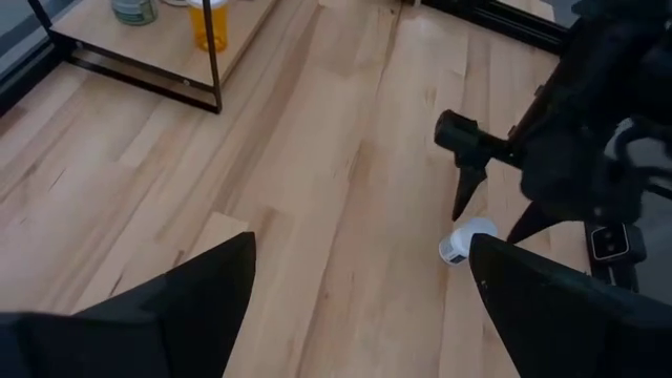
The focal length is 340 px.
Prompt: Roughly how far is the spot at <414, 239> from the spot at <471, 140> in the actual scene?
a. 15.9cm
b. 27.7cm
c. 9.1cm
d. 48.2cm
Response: a

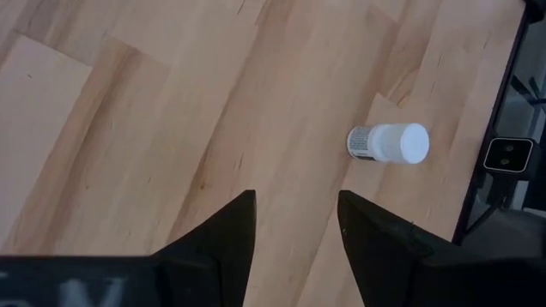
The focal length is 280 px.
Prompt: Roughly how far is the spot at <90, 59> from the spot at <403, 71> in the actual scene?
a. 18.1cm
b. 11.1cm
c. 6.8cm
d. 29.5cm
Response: d

